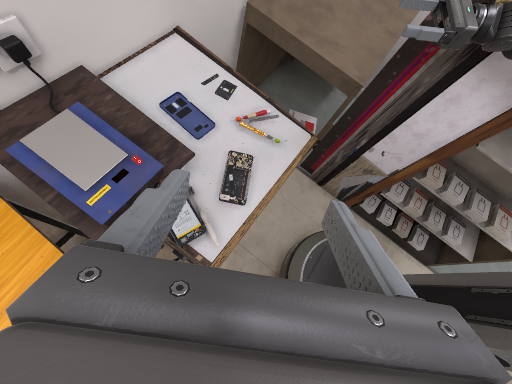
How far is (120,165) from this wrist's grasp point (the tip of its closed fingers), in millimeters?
462

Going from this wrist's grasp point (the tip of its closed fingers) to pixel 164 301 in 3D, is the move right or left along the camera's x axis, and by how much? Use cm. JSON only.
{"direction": "left", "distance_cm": 2.3}

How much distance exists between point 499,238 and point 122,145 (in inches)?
61.05

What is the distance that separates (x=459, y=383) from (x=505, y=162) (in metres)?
1.173

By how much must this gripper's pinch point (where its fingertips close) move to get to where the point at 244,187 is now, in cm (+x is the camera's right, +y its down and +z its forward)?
(-3.4, -1.7, 48.8)

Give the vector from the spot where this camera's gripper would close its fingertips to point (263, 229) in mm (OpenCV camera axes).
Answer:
(43, 220, 1242)

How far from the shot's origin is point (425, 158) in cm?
98.1

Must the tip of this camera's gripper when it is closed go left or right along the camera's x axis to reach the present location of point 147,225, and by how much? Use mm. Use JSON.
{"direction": "left", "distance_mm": 45}

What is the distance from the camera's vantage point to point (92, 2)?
550 millimetres

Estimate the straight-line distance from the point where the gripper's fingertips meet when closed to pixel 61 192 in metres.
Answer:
0.494

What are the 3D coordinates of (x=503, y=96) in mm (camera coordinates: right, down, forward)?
(740, -286, 698)

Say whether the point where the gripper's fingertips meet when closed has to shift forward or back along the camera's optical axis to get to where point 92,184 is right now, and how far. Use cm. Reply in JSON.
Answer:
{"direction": "forward", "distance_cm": 31.8}

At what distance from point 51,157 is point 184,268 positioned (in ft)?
1.891

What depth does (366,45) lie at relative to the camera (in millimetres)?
1074

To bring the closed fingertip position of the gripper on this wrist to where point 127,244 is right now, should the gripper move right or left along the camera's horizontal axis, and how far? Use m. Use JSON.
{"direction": "left", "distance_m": 0.046}

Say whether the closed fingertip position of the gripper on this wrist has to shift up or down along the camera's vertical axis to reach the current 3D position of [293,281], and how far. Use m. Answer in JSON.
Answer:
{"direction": "down", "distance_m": 0.021}

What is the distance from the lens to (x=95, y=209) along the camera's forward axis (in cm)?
46.3

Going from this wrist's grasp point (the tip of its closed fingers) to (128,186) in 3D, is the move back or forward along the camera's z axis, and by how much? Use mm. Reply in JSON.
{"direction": "forward", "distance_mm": 339}

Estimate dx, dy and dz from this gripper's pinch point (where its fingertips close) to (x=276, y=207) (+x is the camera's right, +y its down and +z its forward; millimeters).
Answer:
(126, 93, 1309)

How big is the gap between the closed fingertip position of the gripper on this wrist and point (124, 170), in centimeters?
45.3
